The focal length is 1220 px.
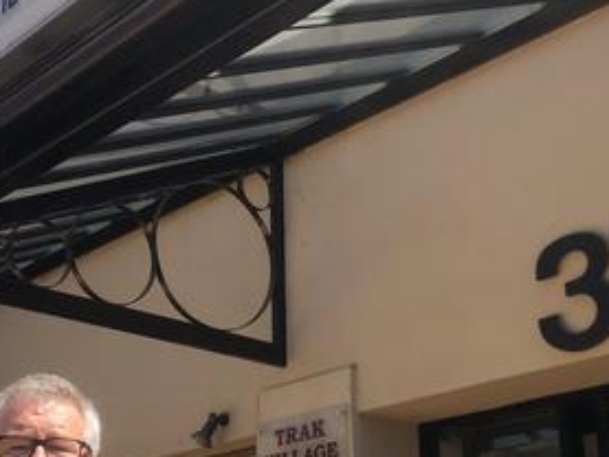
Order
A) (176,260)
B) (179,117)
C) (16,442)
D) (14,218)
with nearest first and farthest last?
(16,442) < (14,218) < (179,117) < (176,260)

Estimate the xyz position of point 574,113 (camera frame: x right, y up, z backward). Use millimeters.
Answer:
(919, 397, -4336)

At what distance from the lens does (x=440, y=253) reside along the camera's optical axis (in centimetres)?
461

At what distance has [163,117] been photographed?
15.1 feet

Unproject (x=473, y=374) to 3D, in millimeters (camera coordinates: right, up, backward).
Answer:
(581, -507, -4358)

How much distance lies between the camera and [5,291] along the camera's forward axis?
4.00 meters

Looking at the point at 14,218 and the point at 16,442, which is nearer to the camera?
the point at 16,442

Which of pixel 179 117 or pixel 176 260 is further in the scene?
pixel 176 260

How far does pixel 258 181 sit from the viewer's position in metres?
5.57

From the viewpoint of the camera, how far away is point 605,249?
161 inches

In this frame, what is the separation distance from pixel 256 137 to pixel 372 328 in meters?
1.05

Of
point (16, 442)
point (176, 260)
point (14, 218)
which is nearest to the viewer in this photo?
point (16, 442)

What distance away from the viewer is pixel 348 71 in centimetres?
495

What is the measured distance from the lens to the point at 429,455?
4835 millimetres

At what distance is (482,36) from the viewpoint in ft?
15.6

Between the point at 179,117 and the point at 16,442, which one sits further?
the point at 179,117

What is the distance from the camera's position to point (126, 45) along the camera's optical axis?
8.55 ft

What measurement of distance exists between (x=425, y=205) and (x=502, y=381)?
79cm

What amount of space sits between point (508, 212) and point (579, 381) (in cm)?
63

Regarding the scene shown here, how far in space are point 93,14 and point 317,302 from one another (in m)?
2.50

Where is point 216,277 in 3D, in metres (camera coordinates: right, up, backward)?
(-0.40, -0.23, -5.59)

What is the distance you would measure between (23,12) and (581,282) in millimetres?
1996

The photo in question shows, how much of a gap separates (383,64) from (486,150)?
63cm
